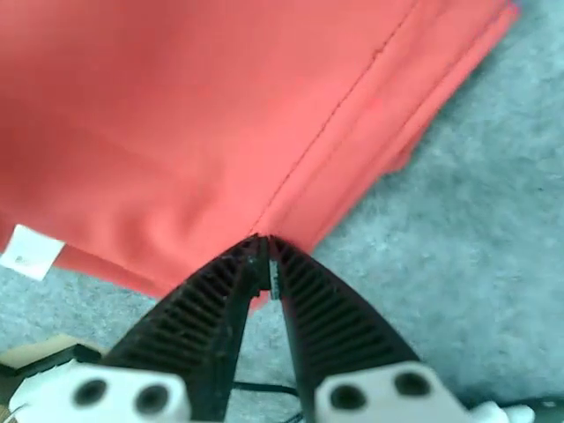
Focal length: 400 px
Please verify whether the lens is less than 18 cm from pixel [246, 51].
1: Yes
2: No
1: Yes
Quick one: depth of the red shirt at [219, 114]?
1: 13.4 cm
2: 24.8 cm
1: 13.4 cm
What's the range from the camera to pixel [107, 147]?
1: 28.8 cm
2: 7.2 cm
3: 14.4 cm
4: 3.6 cm
3: 14.4 cm
What is the distance between the camera and pixel [386, 409]?
1: 12.7 cm
2: 7.1 cm
2: 7.1 cm
Compute the depth of pixel [512, 219] in camera coordinates.
1: 29.4 cm
2: 119.1 cm
3: 14.6 cm
4: 59.2 cm
3: 14.6 cm
Camera distance of pixel [552, 56]?
1: 5.5 cm
2: 2.6 cm
3: 1.3 cm
4: 11.7 cm
4: 11.7 cm
